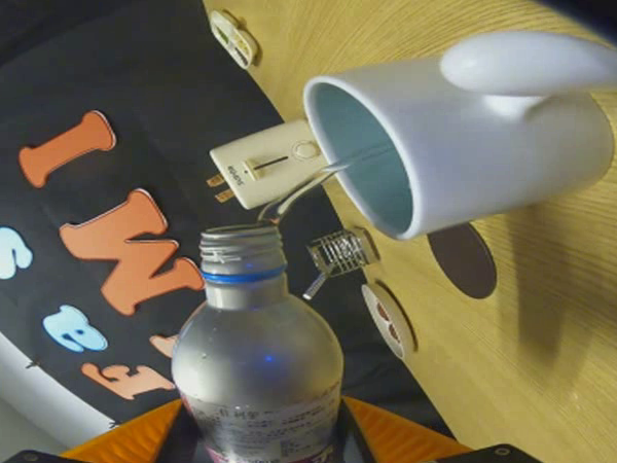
Distance from the spot at pixel (252, 172) to the bottle near (259, 375)?
=> 30.5 centimetres
camera to the spot at pixel (399, 454) distance pls
=> 7.5 centimetres
Estimate the depth separation of the spot at pixel (267, 142) relative to the bottle near (259, 375).
=> 27.6 centimetres
Which lies at a shorter distance from the camera: the spot at pixel (234, 460) or the spot at pixel (252, 172)?
=> the spot at pixel (234, 460)
Tell me how far into the scene the spot at pixel (301, 382) sits, measured from the camera.
=> 8.9 centimetres
How far is the spot at pixel (312, 452) from me, looking through this camera?
=> 9.8 centimetres
What's the camera depth reading for the spot at pixel (264, 285)?
=> 9.9 centimetres
